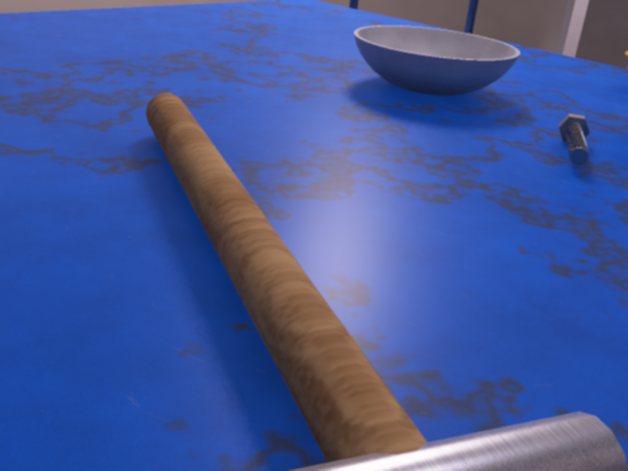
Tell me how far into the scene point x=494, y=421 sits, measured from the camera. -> 0.223 m
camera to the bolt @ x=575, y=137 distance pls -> 0.471 m
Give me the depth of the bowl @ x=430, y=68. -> 0.558 m
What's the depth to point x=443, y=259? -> 0.322 m
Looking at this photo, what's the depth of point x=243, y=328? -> 0.257 m
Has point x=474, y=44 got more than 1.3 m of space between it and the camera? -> no
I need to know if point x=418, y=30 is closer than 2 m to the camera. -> yes
